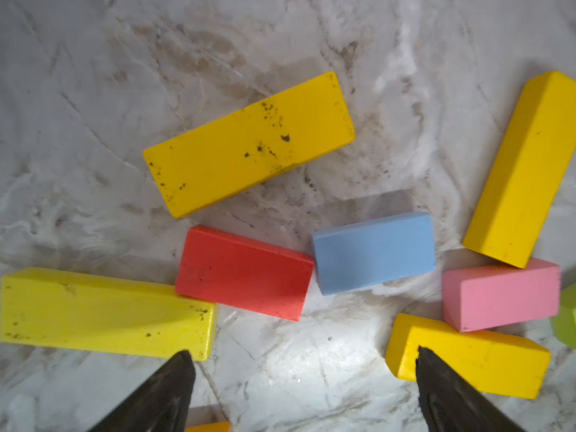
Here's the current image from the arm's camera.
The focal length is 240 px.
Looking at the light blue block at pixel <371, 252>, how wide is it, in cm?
3.1 centimetres.

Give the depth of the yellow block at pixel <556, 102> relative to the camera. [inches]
4.9 inches.

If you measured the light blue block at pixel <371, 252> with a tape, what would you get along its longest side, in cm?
6.2 centimetres.

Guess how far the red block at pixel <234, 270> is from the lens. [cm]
11.6 centimetres.

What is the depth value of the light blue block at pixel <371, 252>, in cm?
12.2 centimetres.

